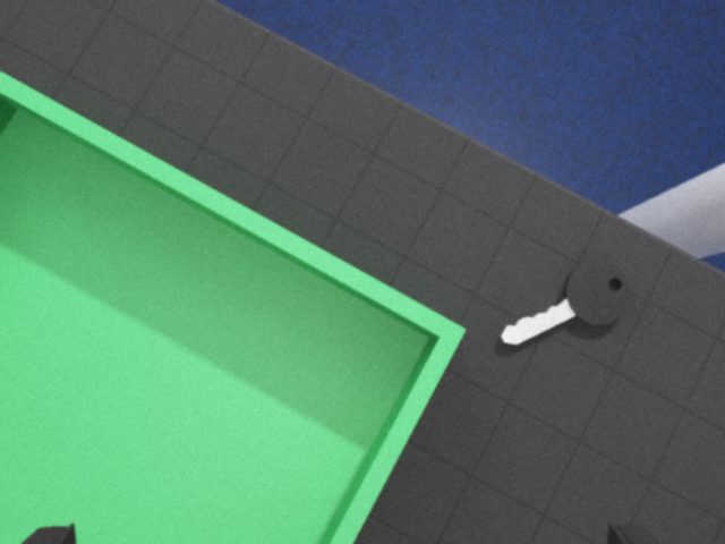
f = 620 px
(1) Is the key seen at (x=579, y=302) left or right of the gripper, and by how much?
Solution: Should be 6.9 centimeters right.
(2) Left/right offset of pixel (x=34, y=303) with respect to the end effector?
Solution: Around 9.0 centimeters left.
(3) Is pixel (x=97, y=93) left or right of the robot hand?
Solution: Confirmed: left.
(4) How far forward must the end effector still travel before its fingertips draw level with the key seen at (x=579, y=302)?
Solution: Roughly 8.1 centimeters ahead of the tips.
